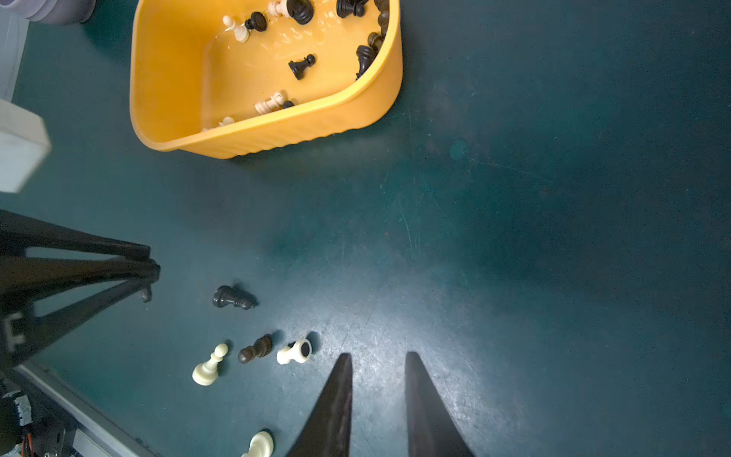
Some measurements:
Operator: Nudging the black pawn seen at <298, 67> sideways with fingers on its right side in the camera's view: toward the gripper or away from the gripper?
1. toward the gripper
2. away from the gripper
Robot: 2. away from the gripper
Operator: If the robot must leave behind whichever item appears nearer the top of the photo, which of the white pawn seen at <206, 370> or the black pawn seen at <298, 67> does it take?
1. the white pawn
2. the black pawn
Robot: 1. the white pawn
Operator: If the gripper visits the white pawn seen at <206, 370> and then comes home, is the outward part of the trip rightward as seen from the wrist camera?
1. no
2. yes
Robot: 1. no
